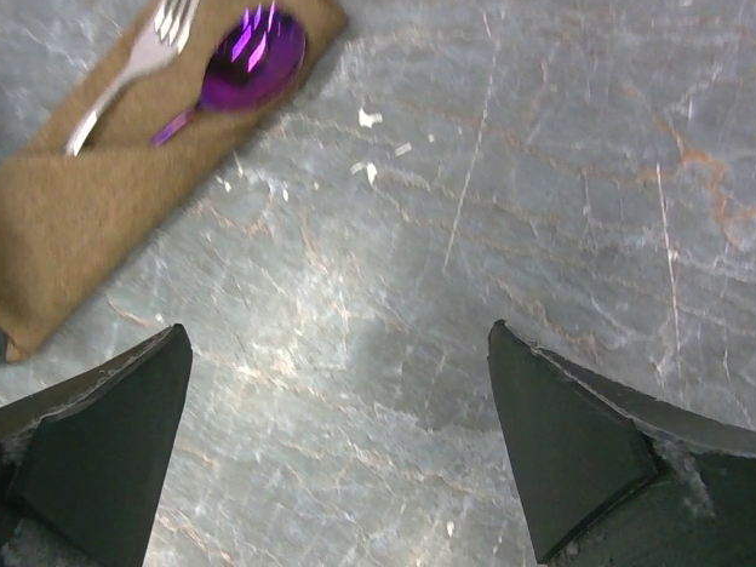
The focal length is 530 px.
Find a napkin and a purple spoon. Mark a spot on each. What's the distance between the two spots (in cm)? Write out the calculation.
Napkin: pixel (66, 210), depth ≈ 25.7 cm
Purple spoon: pixel (255, 63), depth ≈ 23.0 cm
Gap in the image plane ≈ 11.6 cm
Depth gap = 25.7 - 23.0 = 2.7 cm
Straight-line distance = √(gap in the image plane² + depth gap²) = √(11.6² + 2.7²) = 11.9 cm
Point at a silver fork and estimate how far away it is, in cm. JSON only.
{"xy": [162, 39], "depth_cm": 25.2}
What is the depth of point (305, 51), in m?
0.237
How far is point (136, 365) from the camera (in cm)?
11.1
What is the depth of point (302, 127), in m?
0.249
